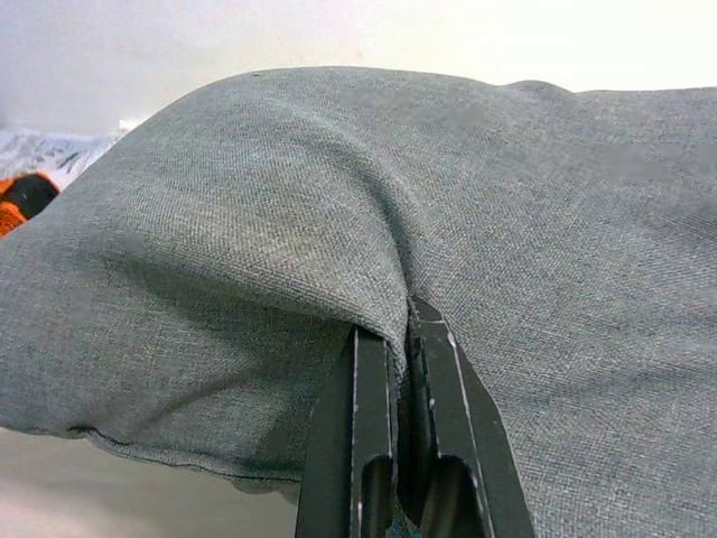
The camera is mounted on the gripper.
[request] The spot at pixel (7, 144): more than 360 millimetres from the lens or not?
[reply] Yes
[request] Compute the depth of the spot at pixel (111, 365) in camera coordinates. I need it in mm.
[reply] 113 millimetres
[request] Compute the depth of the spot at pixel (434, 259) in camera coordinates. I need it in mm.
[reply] 112 millimetres
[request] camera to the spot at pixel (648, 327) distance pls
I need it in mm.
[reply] 107 millimetres
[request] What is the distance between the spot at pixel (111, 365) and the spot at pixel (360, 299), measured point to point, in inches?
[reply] 2.8 inches
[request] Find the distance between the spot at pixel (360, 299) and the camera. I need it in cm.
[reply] 8.7 centimetres
